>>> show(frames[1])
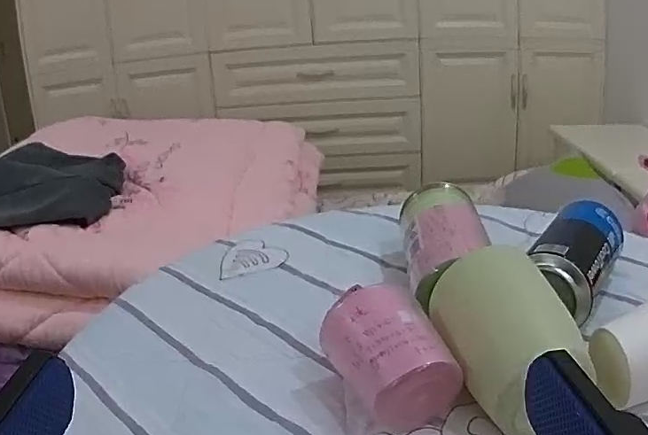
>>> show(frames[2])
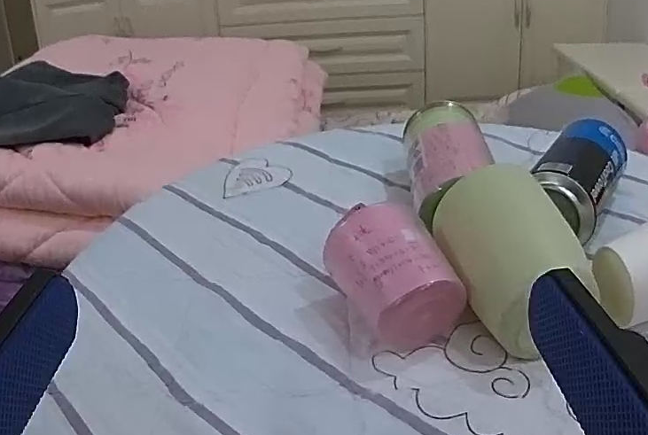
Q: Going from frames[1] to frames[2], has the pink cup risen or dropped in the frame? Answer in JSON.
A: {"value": "risen"}
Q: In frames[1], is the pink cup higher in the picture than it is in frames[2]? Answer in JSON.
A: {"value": "no"}
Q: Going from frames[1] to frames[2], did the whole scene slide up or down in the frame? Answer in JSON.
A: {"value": "up"}
